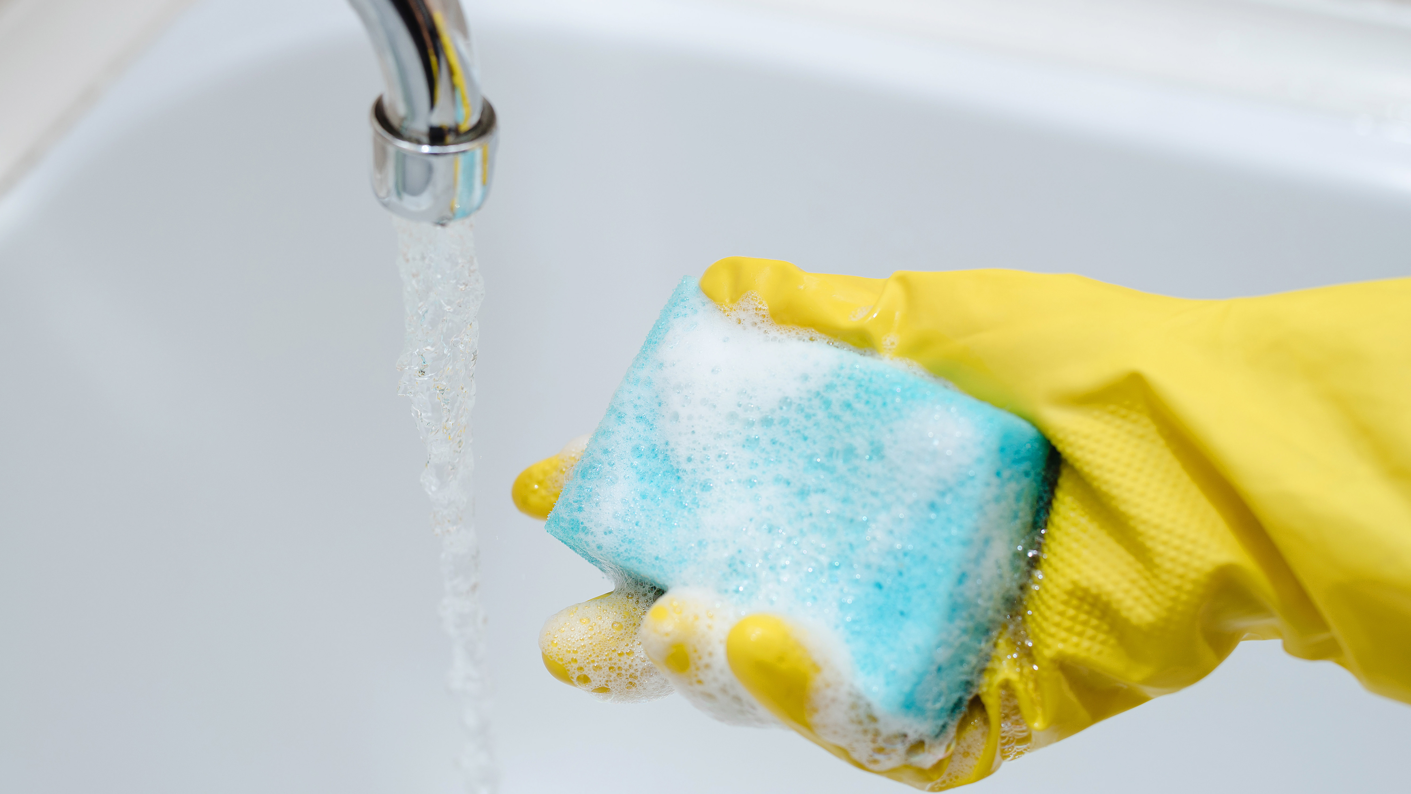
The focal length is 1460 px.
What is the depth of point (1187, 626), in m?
0.282
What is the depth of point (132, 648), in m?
0.428
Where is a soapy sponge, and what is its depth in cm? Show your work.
Position in the image: (817, 503)
Opposite edges: (614, 401), (1016, 601)
Span in pixels = √((1016 − 614)² + (601 − 401)²) = 449 px
Real span ≈ 9.3 cm
Distance from the camera = focal length × real span / span in pixels = 1460 × 9.3 / 449 = 30.2 cm
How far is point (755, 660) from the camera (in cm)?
28.2
